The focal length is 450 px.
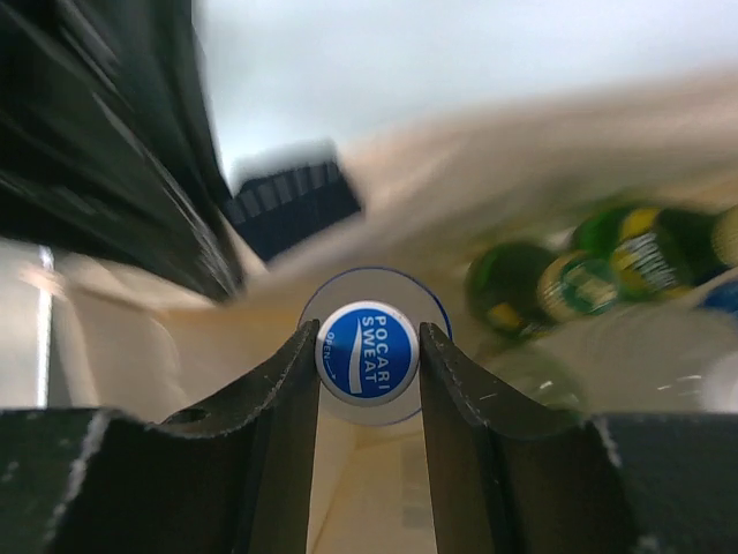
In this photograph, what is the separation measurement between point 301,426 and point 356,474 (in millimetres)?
200

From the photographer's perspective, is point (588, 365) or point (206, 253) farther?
point (588, 365)

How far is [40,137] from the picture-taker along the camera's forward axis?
0.331ft

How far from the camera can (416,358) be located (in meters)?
0.125

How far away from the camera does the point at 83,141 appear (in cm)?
10.1

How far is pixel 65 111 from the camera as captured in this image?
0.313 feet

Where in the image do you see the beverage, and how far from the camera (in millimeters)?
(367, 352), 123 millimeters

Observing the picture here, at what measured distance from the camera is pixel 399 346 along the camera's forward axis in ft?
0.406

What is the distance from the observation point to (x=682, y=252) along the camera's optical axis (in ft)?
0.713

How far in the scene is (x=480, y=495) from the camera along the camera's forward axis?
6.0 centimetres

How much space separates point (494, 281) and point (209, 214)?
16.9 centimetres

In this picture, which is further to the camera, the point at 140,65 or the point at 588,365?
the point at 588,365

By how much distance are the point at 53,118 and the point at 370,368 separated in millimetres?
95

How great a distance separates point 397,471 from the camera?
0.292m

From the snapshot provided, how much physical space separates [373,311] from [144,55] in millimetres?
79

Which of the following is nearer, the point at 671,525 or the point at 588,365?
the point at 671,525

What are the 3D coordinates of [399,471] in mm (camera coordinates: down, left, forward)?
(124, -16, 292)

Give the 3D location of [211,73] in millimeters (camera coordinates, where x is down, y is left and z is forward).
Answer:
(-171, 134, 370)
